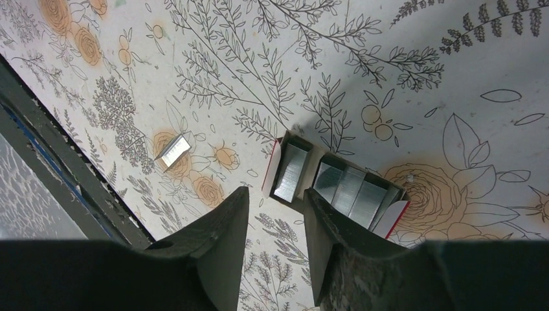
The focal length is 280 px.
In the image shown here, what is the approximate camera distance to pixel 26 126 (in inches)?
12.64

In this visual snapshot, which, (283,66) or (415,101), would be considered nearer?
(415,101)

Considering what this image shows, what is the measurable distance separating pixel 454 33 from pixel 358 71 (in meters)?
0.039

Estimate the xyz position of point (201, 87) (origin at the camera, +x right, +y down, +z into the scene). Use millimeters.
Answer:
(-48, -45, 176)

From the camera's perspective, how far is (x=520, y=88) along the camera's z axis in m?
0.103

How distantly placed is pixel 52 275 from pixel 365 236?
0.072 m

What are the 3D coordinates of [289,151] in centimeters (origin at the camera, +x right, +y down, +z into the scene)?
(0.7, -0.4, 15.4)

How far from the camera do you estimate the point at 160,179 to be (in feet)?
0.776

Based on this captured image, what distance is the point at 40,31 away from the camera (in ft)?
0.777

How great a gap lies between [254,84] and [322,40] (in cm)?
4.5

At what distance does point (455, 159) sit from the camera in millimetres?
123

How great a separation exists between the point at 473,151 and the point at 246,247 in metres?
0.162

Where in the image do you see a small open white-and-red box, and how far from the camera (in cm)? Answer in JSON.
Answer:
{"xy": [400, 214], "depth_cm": 13.8}

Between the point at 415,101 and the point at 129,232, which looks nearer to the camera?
the point at 415,101

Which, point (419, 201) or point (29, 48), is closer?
point (419, 201)

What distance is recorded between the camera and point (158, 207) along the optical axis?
9.99 inches

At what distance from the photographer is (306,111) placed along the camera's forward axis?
14.9 centimetres

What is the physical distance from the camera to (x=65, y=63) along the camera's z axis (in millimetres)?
237
